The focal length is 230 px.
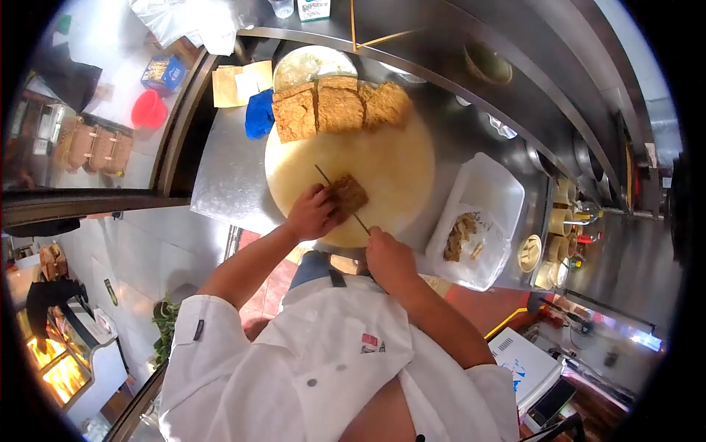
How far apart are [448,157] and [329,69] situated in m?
0.50

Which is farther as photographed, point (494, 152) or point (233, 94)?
point (494, 152)

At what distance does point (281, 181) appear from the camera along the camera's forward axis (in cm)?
56.4

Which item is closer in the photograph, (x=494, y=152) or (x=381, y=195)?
(x=381, y=195)

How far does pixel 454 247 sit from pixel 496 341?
1.92m

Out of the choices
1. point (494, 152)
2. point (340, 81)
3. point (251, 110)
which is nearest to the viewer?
point (340, 81)

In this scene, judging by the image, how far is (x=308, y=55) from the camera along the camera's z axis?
54.1cm

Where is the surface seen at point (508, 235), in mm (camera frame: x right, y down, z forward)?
(582, 89, 650)

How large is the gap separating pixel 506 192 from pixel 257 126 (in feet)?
2.69

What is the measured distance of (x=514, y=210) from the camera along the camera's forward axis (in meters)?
0.62

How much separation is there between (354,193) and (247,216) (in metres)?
0.33

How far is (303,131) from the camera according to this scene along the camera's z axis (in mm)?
530

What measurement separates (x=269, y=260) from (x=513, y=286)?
1058mm

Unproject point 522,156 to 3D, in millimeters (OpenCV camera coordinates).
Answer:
(819, -251, 785)

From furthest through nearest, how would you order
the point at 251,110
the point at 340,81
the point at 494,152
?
the point at 494,152 → the point at 251,110 → the point at 340,81

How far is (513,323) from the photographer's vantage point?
5.835ft

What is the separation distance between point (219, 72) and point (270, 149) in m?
0.32

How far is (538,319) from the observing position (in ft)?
5.80

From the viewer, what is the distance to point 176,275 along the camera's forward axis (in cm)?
136.0

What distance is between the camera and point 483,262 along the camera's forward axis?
2.246 feet

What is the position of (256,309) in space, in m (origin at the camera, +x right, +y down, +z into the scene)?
(-0.692, 0.761, 1.535)

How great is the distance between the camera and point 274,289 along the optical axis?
58.72 inches
